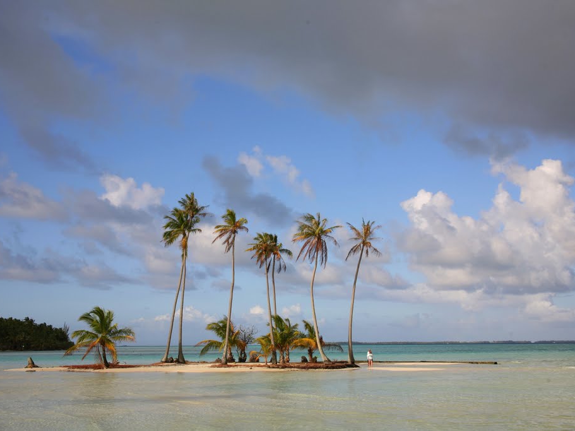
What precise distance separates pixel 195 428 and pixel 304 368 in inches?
1267

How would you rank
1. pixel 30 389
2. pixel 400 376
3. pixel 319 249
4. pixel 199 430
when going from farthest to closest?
pixel 319 249
pixel 400 376
pixel 30 389
pixel 199 430

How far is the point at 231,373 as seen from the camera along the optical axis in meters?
43.9

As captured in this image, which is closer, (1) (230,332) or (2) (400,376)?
(2) (400,376)

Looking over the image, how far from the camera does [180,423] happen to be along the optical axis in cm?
1836

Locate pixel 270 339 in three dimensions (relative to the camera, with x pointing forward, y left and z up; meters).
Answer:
(51.68, 1.67, -12.23)

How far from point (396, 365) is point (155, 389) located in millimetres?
38338

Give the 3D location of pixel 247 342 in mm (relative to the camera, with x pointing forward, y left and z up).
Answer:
(58261, 4469, -14065)

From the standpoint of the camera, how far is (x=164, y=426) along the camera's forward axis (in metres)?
17.9

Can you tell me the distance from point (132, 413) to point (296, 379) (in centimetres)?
1833

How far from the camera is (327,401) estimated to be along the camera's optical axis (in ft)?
80.6

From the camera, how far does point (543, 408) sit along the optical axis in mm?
22153

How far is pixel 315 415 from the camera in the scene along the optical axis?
2012 centimetres

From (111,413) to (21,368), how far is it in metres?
44.3

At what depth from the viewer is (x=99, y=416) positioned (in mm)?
20099

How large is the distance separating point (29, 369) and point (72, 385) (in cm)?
2308

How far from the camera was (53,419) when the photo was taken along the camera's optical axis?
64.7 ft

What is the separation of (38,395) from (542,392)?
27.3 meters

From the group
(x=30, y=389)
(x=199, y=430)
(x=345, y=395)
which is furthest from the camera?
(x=30, y=389)

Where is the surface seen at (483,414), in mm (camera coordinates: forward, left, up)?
(20503, -7607, -7741)

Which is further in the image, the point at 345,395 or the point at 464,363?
the point at 464,363

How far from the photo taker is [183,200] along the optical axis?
5815 centimetres

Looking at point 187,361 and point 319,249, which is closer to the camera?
point 319,249
